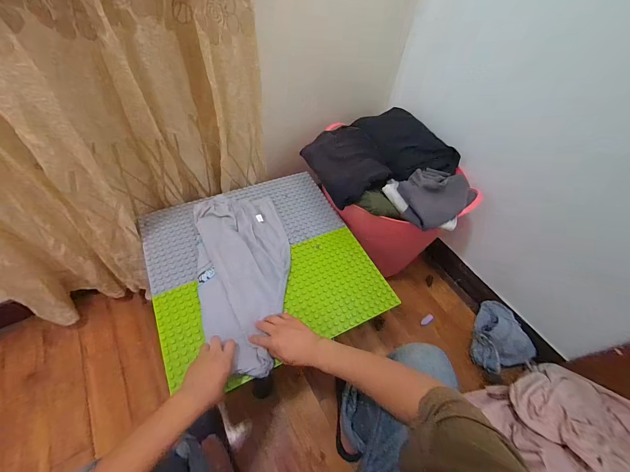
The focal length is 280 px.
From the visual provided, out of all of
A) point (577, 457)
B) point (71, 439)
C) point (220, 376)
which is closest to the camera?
point (220, 376)

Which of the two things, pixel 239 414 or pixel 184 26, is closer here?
pixel 184 26

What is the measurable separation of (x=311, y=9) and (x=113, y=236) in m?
1.025

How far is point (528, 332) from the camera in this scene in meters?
0.857

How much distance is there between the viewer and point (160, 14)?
1.551ft

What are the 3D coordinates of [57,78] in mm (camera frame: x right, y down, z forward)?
(-426, -260, 460)

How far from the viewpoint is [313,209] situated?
2.629 feet

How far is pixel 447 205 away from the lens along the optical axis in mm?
702

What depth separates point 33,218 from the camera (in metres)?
0.593

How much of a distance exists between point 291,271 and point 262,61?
99.2 centimetres

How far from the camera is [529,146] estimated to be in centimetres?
62.3

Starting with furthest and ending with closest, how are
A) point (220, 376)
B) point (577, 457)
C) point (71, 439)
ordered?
point (71, 439) > point (577, 457) > point (220, 376)

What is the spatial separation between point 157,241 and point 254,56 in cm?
48.5

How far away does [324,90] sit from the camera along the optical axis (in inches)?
45.68

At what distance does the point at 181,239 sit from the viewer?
70.3 centimetres

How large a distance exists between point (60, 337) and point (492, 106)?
1370mm

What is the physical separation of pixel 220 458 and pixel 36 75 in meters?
0.827

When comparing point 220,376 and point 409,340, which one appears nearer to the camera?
point 220,376

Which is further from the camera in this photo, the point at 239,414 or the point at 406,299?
the point at 406,299

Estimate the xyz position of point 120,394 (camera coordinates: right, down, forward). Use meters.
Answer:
(-0.530, 0.431, 0.756)

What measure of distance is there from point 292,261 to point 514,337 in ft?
2.348

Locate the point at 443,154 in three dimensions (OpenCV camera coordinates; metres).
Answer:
(0.364, -0.233, 0.789)

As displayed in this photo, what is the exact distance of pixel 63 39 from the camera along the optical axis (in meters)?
0.448
